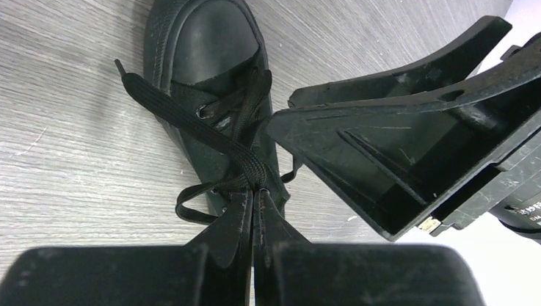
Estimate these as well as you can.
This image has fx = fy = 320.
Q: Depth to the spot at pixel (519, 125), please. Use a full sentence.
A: The spot at pixel (519, 125) lies at roughly 11.5cm from the camera.
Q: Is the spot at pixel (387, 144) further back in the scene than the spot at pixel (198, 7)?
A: no
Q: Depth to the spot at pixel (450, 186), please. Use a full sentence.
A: The spot at pixel (450, 186) has a depth from the camera of 13.0cm.
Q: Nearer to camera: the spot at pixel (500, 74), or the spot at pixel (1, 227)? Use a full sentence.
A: Comparing the spot at pixel (500, 74) with the spot at pixel (1, 227), the nearer to the camera is the spot at pixel (500, 74).
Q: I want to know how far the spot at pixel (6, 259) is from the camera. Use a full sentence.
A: The spot at pixel (6, 259) is at a depth of 18.2cm.
